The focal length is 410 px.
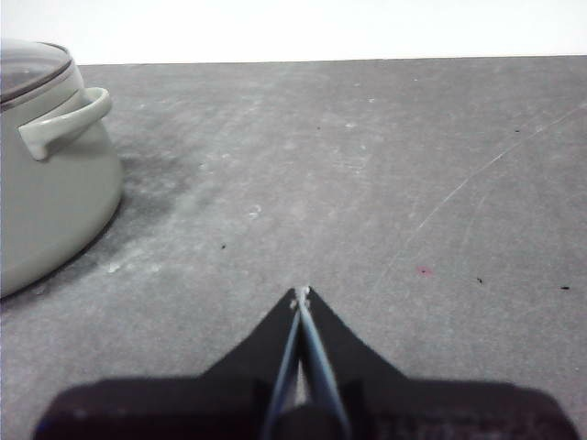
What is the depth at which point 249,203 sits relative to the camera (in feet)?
1.28

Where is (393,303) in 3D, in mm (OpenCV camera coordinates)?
(62, 57, 275)

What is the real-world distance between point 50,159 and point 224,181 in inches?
6.66

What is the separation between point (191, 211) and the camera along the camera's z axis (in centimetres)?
38.7

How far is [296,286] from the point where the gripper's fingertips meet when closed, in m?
0.16

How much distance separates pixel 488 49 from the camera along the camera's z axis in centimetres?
67.3

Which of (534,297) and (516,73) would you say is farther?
(516,73)

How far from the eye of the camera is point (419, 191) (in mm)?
379

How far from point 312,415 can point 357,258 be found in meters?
0.22

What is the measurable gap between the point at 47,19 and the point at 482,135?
87.1cm

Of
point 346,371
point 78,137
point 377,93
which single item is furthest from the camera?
point 377,93

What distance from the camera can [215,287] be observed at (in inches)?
11.93

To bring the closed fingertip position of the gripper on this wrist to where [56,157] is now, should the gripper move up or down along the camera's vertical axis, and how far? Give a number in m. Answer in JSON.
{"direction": "up", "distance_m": 0.069}

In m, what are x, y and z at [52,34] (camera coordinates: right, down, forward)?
(-0.514, -0.383, 0.858)

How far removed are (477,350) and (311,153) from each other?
28.1 centimetres

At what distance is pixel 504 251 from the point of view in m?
0.30

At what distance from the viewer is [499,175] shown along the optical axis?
15.26 inches

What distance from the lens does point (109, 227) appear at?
377 mm

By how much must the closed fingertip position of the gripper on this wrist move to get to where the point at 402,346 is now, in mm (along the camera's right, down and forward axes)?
(61, 51, 115)

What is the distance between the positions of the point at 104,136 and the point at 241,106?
0.896 feet

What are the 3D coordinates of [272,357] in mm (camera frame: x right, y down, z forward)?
(-6, 29, 85)

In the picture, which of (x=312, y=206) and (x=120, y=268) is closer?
(x=120, y=268)

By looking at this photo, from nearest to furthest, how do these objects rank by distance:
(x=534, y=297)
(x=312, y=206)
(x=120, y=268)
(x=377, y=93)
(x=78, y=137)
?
(x=534, y=297) → (x=78, y=137) → (x=120, y=268) → (x=312, y=206) → (x=377, y=93)

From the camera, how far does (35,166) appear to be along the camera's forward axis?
0.28 metres

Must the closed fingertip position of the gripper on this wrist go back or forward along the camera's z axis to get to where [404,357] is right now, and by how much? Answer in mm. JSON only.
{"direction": "forward", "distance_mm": 108}

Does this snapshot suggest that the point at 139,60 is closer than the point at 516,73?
No

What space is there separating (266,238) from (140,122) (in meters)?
0.34
